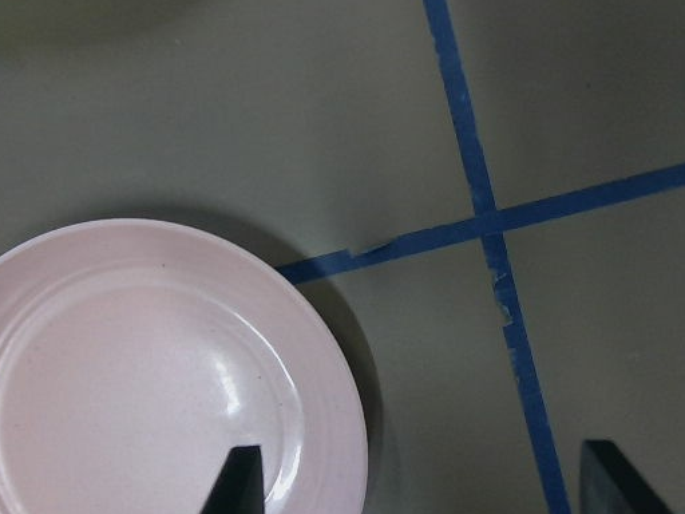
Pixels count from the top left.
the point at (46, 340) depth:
285 millimeters
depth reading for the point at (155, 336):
281 millimeters
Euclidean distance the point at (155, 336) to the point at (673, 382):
229 millimeters
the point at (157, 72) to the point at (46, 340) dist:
129 millimeters
